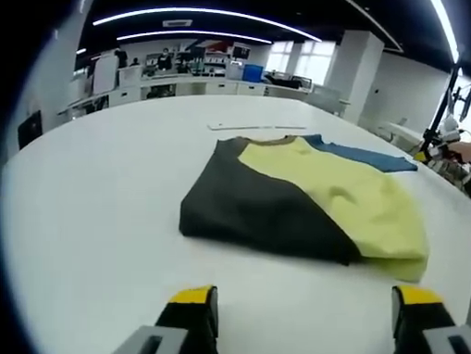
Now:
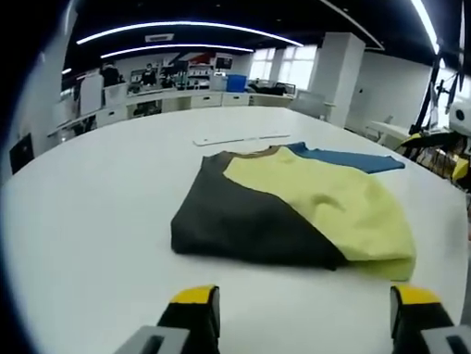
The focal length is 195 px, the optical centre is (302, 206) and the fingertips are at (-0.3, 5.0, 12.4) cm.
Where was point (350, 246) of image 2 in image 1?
[365, 241]
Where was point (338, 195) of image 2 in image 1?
[353, 189]
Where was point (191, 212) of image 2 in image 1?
[203, 194]
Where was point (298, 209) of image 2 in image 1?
[315, 199]
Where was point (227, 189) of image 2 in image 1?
[241, 174]
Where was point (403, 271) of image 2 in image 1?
[413, 272]
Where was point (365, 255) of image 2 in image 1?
[381, 252]
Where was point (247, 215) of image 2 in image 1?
[263, 201]
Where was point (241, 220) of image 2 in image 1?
[256, 205]
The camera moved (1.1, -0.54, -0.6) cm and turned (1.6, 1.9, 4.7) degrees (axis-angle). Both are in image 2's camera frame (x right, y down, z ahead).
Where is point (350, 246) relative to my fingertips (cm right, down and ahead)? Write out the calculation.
Same point in image 1: (365, 241)
Lens distortion: too large to triangulate
Estimated depth: about 18.6 cm
Right of the camera = (x - centre x) * depth / focal length = (350 - 302) * 18.6 / 195 = 4.6 cm
Down from the camera = (y - centre y) * depth / focal length = (246 - 206) * 18.6 / 195 = 3.8 cm
From the fingertips = (right, down, depth) - fingertips = (4.6, 3.8, 18.6) - (-0.3, 5.0, 12.4) = (4.9, -1.2, 6.2) cm
Between the fingers? no
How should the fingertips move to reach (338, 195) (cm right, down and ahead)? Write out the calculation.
Same point in image 1: (353, 189)
Lens distortion: small
Corrected for the turn = (353, 189) rotated by (-1.6, -1.9, -4.7) degrees = (345, 191)
Parallax in x = 345 - 338 = 7 px, too small to triangulate
Estimated depth: about 27.6 cm
Right of the camera = (x - centre x) * depth / focal length = (338 - 302) * 27.6 / 195 = 5.1 cm
Down from the camera = (y - centre y) * depth / focal length = (195 - 206) * 27.6 / 195 = -1.6 cm
From the fingertips = (right, down, depth) - fingertips = (5.1, -1.6, 27.6) - (-0.3, 5.0, 12.4) = (5.4, -6.6, 15.2) cm
Between the fingers? no
